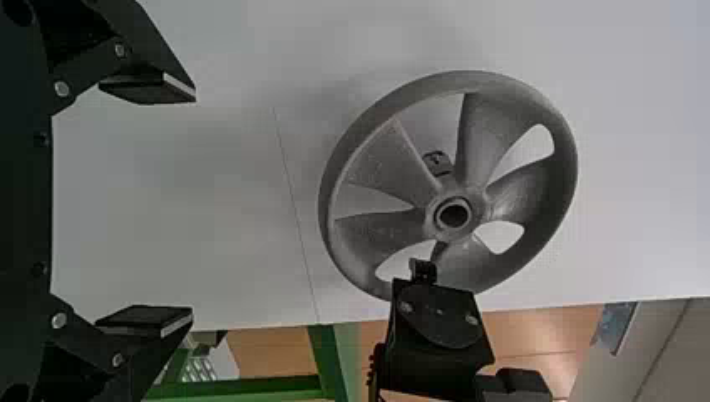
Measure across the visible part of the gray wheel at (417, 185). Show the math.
Physical size ≈ 27.6 cm
Edge pixels: (320, 193), (575, 174)
Size in the image = √((575 − 320)² + (193 − 174)²) = 256 px
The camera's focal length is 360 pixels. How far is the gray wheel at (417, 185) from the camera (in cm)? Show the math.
Depth = focal length × physical size / size in the image = 360 × 27.6 / 256 = 38.8 cm
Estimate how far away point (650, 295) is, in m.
0.61
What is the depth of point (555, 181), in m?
0.41
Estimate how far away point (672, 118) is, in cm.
44.8
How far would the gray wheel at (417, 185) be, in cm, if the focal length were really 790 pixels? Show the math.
Depth = focal length × physical size / size in the image = 790 × 27.6 / 256 = 85.2 cm
